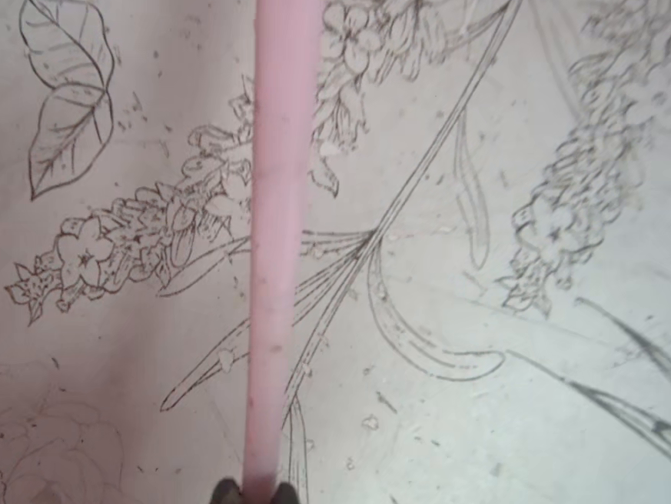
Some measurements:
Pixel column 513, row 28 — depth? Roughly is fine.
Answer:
0.17 m
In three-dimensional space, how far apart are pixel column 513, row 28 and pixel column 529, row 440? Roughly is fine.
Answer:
0.12 m
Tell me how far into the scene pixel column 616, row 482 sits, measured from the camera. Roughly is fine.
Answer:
0.17 m
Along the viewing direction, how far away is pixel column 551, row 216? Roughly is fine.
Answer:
0.17 m
